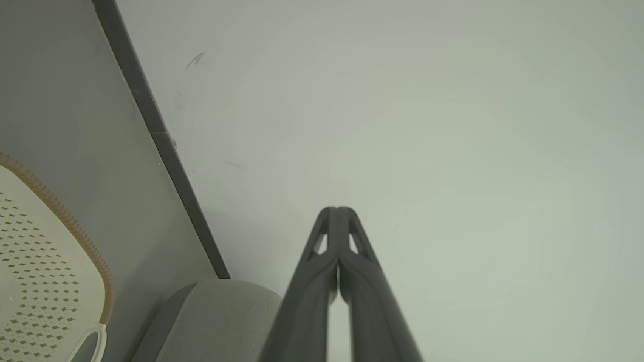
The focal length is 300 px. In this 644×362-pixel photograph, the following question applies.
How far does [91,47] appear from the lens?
0.606m

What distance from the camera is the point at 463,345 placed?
1185mm

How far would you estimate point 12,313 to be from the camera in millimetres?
409

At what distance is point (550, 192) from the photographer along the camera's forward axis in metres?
0.748

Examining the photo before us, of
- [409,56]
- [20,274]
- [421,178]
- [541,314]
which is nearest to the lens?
[20,274]

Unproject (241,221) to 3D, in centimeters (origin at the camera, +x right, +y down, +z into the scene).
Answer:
(-24.4, 12.5, 92.8)

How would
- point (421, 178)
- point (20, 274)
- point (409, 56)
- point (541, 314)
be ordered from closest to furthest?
point (20, 274) → point (409, 56) → point (421, 178) → point (541, 314)

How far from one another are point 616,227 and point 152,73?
129.8cm

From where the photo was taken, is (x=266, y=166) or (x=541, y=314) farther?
(x=541, y=314)

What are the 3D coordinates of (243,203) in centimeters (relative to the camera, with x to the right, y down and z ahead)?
(-22.6, 6.8, 88.7)

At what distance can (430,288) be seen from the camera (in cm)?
101.6

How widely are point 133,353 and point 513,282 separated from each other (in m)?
1.090

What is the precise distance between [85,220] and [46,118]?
0.673ft

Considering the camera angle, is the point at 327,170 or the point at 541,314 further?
the point at 541,314

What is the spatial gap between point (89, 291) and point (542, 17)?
0.900 metres

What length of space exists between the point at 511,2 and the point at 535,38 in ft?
0.297

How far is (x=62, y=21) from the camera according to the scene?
54.0 cm

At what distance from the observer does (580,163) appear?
2.265 feet

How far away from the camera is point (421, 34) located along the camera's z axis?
0.589 metres

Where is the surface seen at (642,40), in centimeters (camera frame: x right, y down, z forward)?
(65.3, -28.8, 52.6)

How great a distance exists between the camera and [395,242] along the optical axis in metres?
0.911

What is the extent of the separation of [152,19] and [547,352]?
172.6 centimetres

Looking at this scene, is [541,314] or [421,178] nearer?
[421,178]
